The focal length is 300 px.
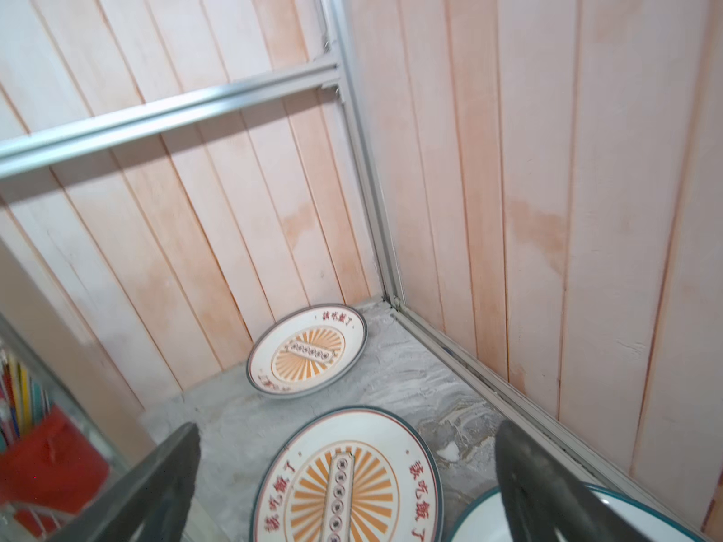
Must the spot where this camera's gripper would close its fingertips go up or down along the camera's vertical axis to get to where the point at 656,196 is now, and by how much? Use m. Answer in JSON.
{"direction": "up", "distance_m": 0.096}

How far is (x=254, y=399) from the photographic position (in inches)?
17.27

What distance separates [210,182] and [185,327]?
9.09 inches

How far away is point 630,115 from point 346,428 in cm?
36.3

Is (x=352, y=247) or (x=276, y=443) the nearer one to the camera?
(x=276, y=443)

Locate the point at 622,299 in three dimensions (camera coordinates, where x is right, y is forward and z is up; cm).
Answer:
(20.9, 25.6, -2.1)

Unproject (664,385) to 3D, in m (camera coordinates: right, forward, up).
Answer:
(0.237, 0.251, -0.084)

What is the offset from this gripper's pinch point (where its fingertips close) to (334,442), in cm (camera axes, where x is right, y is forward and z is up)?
(-2.6, 25.0, -13.3)

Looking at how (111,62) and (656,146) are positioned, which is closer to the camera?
(656,146)

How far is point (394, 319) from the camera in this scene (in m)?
0.523

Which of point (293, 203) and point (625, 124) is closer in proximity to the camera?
point (625, 124)

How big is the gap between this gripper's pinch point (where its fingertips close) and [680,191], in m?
0.251

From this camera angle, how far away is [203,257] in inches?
19.02

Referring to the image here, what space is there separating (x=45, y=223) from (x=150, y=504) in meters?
0.512

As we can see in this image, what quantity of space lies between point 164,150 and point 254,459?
410 mm

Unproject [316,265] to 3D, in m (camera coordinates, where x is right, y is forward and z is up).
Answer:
(-0.087, 0.566, 0.009)

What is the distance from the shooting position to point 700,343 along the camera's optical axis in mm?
221

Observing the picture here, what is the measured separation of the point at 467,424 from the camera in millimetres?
332

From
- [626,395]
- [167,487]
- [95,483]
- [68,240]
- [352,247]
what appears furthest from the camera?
[352,247]

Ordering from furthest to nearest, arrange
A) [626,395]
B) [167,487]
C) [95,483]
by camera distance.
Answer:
[95,483], [626,395], [167,487]

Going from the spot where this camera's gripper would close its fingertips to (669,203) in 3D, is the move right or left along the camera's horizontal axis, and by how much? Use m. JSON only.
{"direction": "right", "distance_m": 0.206}

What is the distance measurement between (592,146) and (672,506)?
0.961 feet

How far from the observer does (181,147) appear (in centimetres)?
42.9

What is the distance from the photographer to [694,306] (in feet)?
0.708

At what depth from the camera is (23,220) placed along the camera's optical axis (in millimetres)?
379

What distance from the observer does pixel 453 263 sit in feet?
1.435

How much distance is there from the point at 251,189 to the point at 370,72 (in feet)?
0.808
